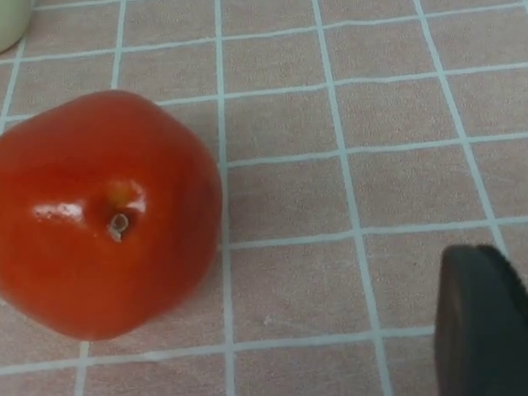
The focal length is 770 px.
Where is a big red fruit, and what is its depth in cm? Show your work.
Location: (97, 181)
Edge pixels: (45, 112), (148, 319)
Apparent size = √((148 − 45)² + (319 − 112)²) = 231 px
Actual size ≈ 7.3 cm
Depth = focal length × actual size / apparent size = 770 × 7.3 / 231 = 24.3 cm
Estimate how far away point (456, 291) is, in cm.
9.6
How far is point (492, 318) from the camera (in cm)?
8.8
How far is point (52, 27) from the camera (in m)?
0.392
